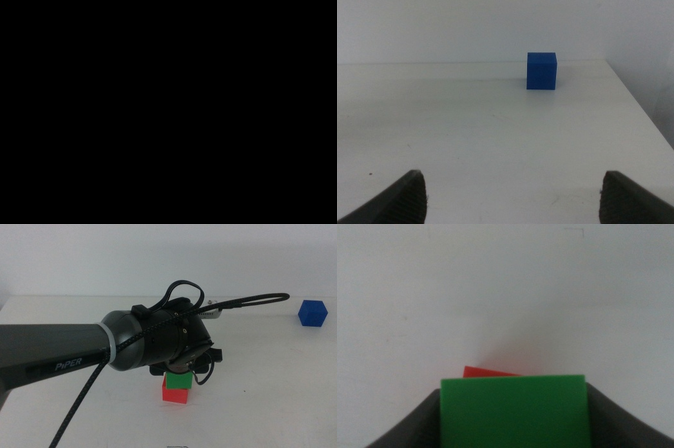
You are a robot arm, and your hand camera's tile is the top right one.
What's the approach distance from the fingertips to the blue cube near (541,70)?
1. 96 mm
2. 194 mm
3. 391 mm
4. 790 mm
3.
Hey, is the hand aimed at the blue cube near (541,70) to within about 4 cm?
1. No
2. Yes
1.
